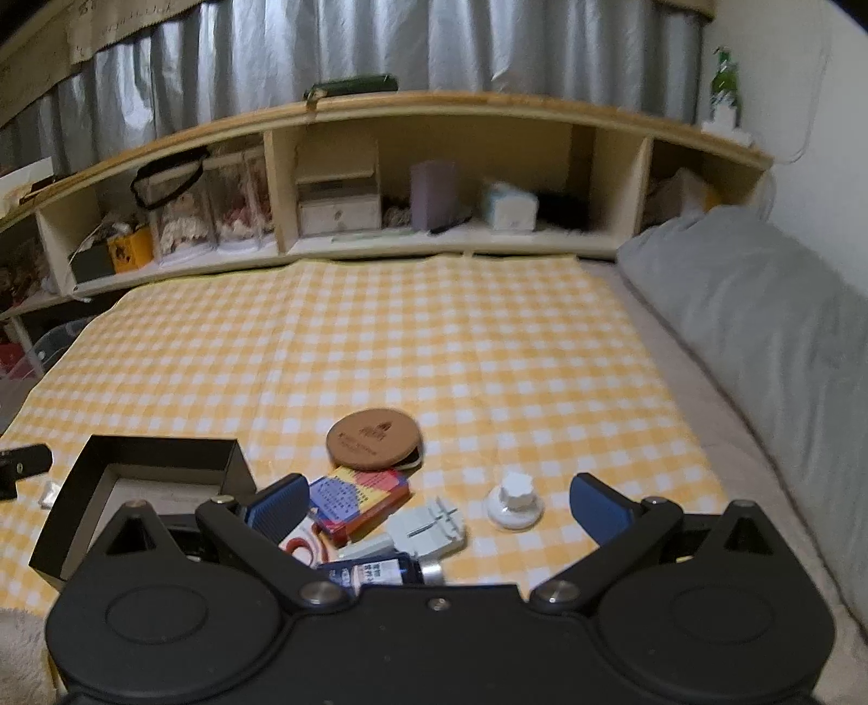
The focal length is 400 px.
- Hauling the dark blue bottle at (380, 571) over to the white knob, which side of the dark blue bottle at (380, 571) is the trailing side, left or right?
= left
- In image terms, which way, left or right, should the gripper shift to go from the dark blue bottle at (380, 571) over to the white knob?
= right
